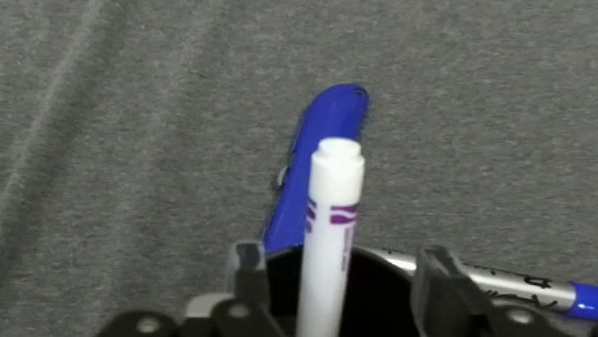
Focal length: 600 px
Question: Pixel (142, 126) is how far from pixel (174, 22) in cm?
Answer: 7.5 centimeters

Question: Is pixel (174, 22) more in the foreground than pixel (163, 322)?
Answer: No

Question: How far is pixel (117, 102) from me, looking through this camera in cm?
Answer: 32.9 centimeters

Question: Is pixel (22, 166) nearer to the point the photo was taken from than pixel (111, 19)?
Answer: Yes

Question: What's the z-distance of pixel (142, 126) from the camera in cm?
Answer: 32.5 centimeters

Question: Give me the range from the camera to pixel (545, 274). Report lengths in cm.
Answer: 32.5 centimeters

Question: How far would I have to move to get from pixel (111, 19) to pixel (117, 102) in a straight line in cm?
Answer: 5.5 centimeters

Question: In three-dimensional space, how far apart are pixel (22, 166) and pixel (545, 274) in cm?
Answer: 28.0 centimeters

